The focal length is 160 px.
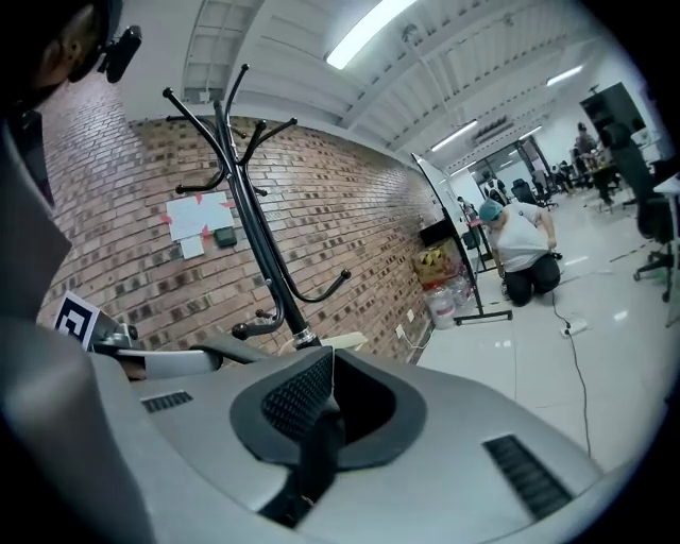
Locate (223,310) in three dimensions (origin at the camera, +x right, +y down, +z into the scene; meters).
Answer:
(-0.460, 0.159, 0.545)

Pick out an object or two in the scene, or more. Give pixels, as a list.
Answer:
- strap [316, 440]

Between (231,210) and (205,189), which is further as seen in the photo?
(231,210)

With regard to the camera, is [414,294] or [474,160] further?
[474,160]

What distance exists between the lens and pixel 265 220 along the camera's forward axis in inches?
11.48

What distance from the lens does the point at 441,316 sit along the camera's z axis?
4.708ft

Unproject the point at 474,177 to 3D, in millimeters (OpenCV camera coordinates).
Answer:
(3289, -2268, 2903)

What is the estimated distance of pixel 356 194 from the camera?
128.0cm

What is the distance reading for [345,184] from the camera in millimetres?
1234

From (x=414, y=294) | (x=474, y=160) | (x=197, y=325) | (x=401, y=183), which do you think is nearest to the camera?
(x=197, y=325)

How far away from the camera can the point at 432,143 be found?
2.417 metres

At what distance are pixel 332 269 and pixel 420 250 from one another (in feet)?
4.339

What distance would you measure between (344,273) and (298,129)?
1493mm

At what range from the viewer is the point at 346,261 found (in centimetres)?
100.8

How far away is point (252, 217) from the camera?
27.6 cm

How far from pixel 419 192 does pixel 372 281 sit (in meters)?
2.280

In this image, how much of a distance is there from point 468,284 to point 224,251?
2.079 metres

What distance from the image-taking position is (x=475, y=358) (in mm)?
892
